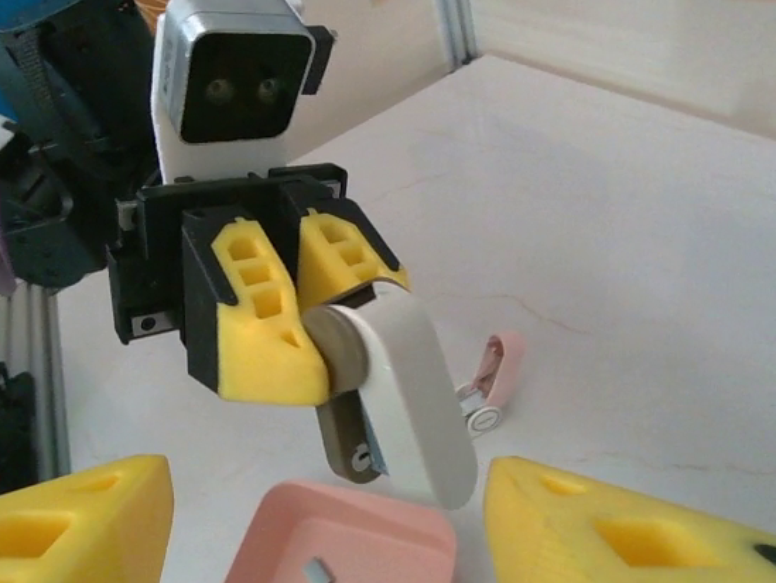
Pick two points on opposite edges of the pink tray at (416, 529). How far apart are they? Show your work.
True size ≈ 13.3 cm
Edges: (238, 551), (455, 551)
Apparent size = 455 - 238 = 217 px
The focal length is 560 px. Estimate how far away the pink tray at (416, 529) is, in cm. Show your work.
Distance = focal length × true size / apparent size = 560 × 13.3 / 217 = 34.3 cm
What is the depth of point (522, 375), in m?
0.417
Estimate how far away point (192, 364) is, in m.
0.196
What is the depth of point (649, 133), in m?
0.572
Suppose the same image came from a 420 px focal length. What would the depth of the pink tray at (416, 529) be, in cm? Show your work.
Distance = focal length × true size / apparent size = 420 × 13.3 / 217 = 25.7 cm
